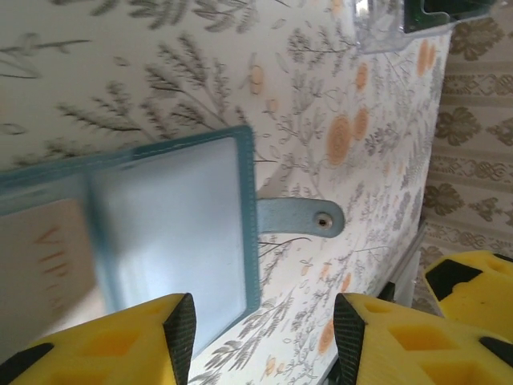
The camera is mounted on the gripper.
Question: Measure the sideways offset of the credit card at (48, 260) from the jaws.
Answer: 0.059 m left.

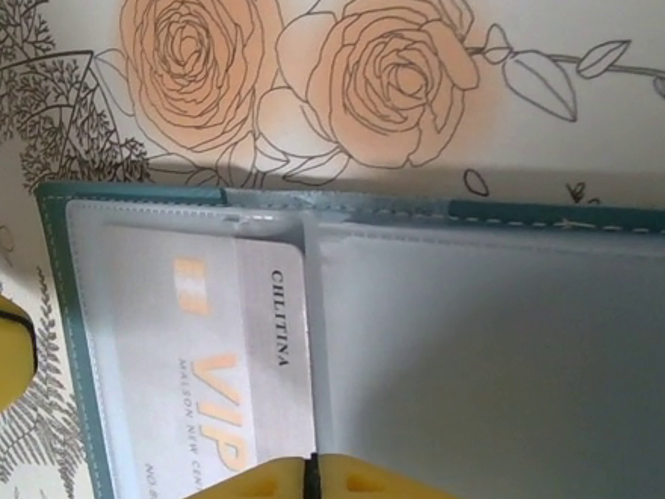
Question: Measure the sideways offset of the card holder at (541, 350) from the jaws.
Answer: 0.032 m right.

